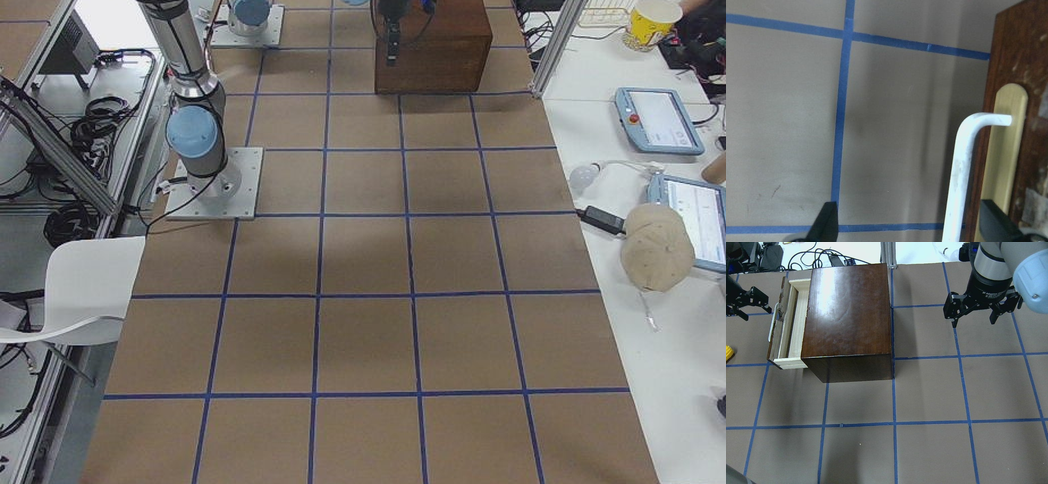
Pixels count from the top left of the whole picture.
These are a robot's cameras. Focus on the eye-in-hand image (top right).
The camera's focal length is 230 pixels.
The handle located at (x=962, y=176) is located 0.04 m from the end effector's fingertips.
